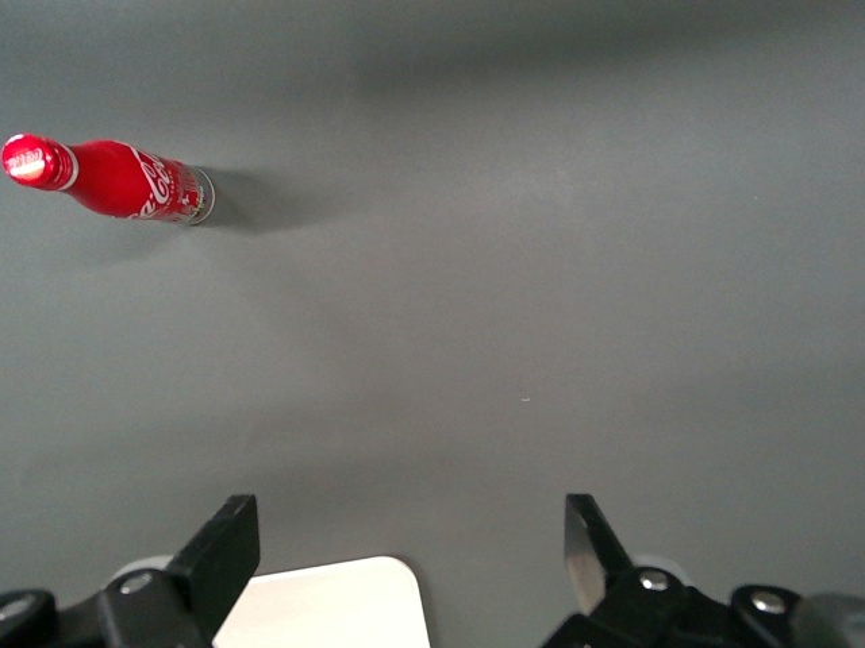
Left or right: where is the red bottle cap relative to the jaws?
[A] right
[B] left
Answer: B
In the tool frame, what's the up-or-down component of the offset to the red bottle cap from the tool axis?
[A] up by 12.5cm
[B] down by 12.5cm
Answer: A
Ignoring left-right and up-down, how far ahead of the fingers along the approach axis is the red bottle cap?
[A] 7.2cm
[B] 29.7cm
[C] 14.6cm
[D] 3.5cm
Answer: C
